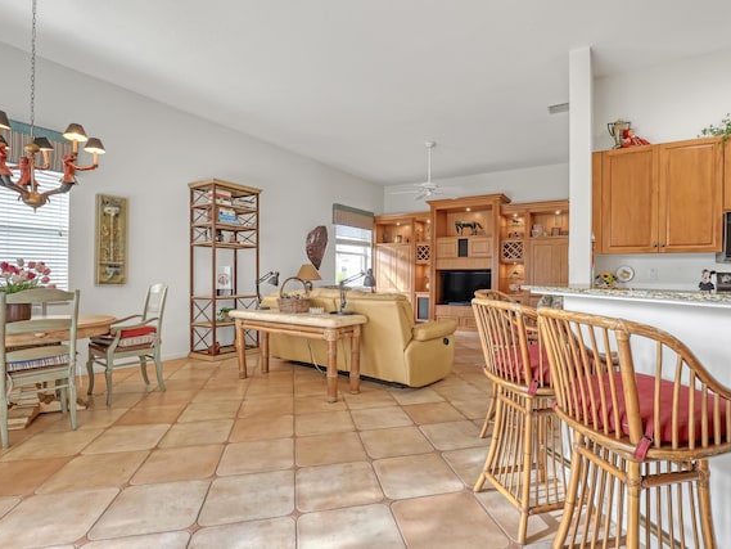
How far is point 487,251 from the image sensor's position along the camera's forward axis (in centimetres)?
672

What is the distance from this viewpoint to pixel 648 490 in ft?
3.75

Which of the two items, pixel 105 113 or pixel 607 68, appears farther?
pixel 105 113

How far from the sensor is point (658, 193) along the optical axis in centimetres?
296

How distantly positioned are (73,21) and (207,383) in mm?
3103

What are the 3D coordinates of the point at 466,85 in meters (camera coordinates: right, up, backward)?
(1.02, 1.89, -3.85)

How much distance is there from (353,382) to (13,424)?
2.34m

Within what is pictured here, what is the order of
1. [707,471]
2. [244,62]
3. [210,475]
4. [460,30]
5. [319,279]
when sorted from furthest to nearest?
1. [319,279]
2. [244,62]
3. [460,30]
4. [210,475]
5. [707,471]

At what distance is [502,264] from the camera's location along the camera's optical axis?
672 cm

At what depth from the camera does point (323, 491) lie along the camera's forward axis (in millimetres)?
1891

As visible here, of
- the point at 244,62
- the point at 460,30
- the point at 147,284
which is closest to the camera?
the point at 460,30

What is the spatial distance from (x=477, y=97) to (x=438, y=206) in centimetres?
314

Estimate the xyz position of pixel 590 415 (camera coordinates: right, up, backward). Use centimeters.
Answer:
(69, -43, -115)

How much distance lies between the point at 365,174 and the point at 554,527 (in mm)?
6616

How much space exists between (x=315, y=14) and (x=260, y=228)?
128 inches

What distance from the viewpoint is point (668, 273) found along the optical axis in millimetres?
3235

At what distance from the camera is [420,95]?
4094mm

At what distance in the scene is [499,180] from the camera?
7.06 m

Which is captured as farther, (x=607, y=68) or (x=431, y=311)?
(x=431, y=311)

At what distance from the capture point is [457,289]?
721 cm

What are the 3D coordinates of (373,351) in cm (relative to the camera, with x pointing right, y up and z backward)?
(8, -71, -357)

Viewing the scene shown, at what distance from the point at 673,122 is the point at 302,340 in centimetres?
394

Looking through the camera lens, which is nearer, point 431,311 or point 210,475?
point 210,475
